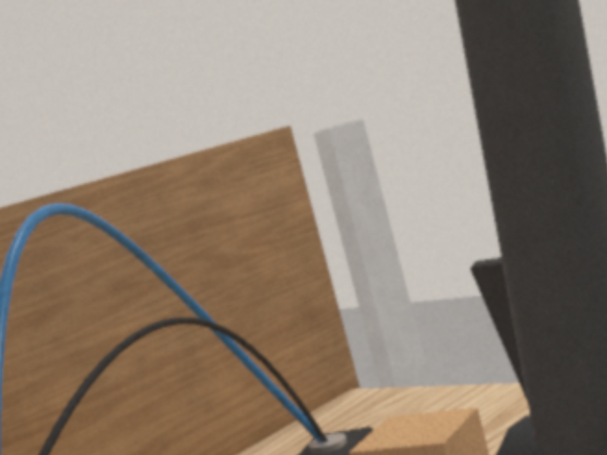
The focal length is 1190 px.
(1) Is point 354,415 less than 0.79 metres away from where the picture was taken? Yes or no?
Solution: No
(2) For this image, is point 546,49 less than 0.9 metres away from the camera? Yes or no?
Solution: Yes
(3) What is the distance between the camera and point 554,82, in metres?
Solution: About 0.471 metres
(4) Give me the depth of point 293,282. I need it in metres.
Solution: About 1.211 metres
